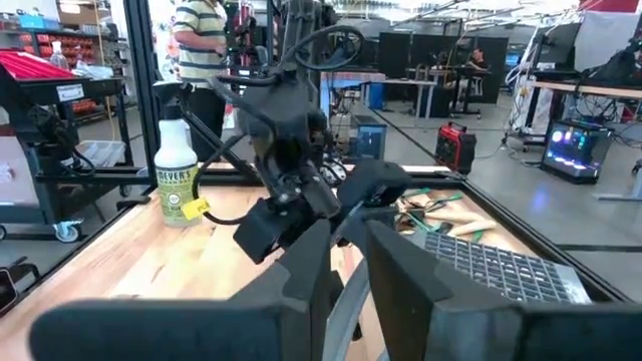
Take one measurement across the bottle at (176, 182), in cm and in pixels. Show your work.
Actual span ≈ 20.8 cm
Edge pixels: (173, 104), (179, 226)
Span in pixels = √((179 - 173)² + (226 - 104)²) = 122 px
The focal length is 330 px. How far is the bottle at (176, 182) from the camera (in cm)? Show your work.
Depth = focal length × actual span / span in pixels = 330 × 20.8 / 122 = 56.3 cm
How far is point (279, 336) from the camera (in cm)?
3.4
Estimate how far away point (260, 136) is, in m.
0.289
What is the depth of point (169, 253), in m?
0.496
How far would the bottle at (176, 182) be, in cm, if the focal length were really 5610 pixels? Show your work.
Depth = focal length × actual span / span in pixels = 5610 × 20.8 / 122 = 956.5 cm
